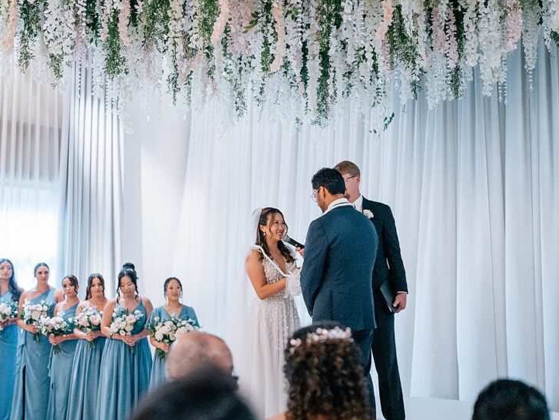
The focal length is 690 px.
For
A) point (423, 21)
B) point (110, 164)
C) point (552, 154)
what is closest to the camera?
point (423, 21)

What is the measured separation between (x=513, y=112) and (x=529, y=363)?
1.90m

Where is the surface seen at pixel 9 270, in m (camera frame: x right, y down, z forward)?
(-2.56, 0.57, 6.44)

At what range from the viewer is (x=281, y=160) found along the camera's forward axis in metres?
7.24

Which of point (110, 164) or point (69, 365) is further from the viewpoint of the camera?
point (110, 164)

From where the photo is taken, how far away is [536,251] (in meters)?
5.22

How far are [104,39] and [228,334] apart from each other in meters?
2.18

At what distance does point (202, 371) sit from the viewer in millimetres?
1446

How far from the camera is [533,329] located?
17.0 ft

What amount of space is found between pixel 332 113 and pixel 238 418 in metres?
3.46

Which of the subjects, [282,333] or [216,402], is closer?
[216,402]

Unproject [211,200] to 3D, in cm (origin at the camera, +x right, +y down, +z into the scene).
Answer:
(-81, -11, 811)

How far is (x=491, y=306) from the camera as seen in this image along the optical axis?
5.42 meters

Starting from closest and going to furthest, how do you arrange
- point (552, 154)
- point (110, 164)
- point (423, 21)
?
1. point (423, 21)
2. point (552, 154)
3. point (110, 164)

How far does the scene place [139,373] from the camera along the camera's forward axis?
216 inches

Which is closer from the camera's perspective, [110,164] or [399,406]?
[399,406]

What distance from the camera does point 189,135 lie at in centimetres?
861

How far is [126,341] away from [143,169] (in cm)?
329

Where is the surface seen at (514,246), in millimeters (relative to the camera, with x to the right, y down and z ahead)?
(1779, 274, 5275)

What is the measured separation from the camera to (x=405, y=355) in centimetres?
601

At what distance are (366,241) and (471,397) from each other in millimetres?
2395

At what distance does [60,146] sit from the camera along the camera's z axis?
739cm

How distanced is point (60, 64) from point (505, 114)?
3482mm
